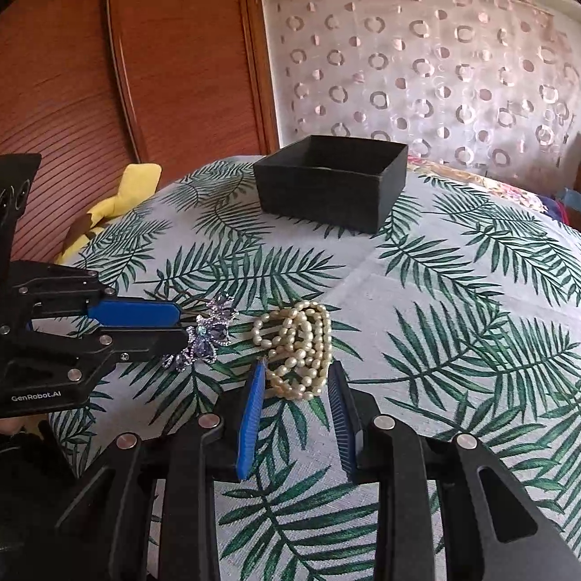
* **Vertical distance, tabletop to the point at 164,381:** 0 cm.
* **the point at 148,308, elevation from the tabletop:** 3 cm.
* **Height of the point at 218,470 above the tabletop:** 6 cm.
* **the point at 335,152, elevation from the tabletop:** 4 cm.
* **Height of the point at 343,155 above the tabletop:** 4 cm.
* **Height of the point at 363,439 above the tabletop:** 5 cm.
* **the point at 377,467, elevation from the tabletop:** 6 cm.
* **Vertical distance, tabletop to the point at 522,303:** 0 cm.
